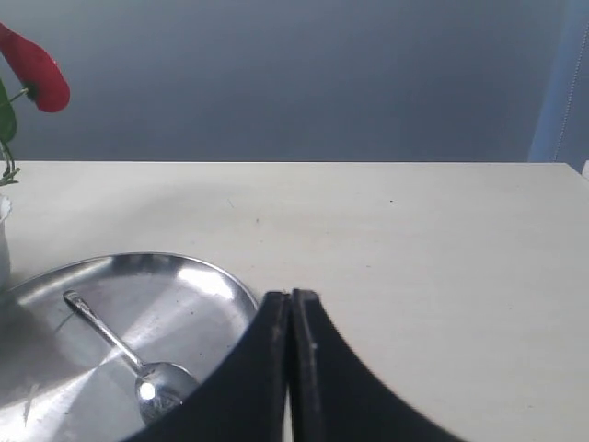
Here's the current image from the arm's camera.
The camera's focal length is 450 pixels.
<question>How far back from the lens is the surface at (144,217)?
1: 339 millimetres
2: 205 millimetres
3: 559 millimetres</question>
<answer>3</answer>
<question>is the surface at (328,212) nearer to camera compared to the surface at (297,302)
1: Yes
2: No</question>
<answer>2</answer>
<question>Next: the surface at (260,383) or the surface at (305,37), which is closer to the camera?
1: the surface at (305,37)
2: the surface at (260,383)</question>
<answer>2</answer>
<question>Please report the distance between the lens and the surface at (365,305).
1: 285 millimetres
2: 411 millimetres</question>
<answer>2</answer>
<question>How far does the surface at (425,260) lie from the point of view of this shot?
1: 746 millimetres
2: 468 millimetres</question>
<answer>2</answer>
